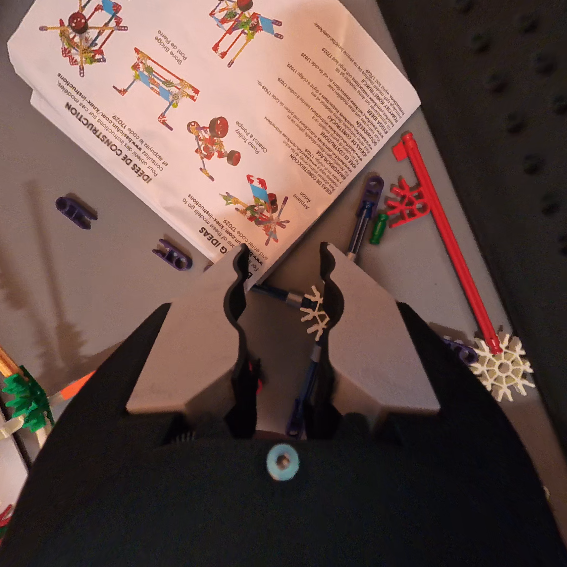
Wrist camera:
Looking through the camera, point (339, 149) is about 14.2 cm away.
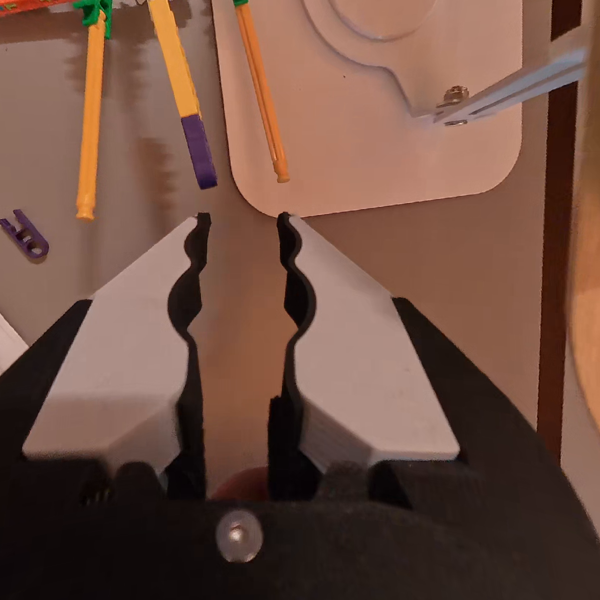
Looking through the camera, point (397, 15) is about 19.2 cm away.
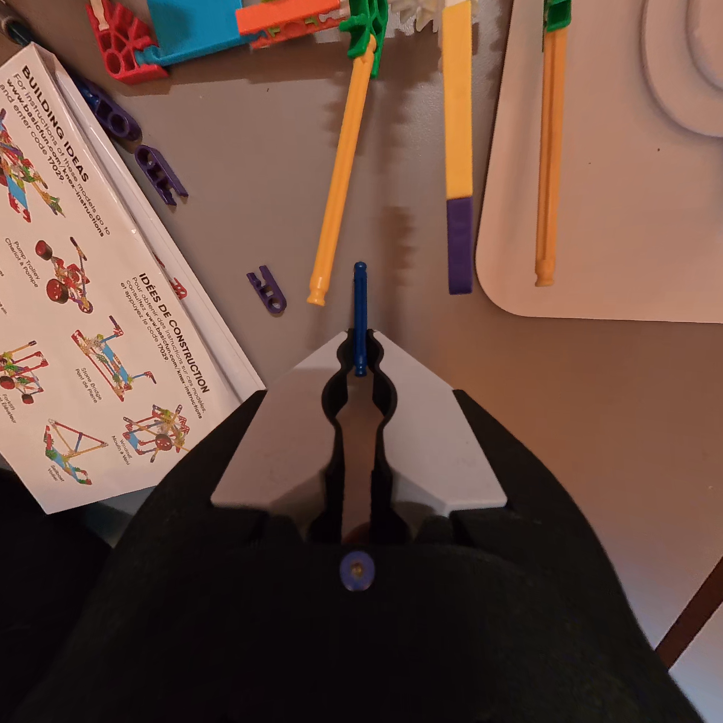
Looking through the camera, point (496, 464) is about 7.2 cm away.
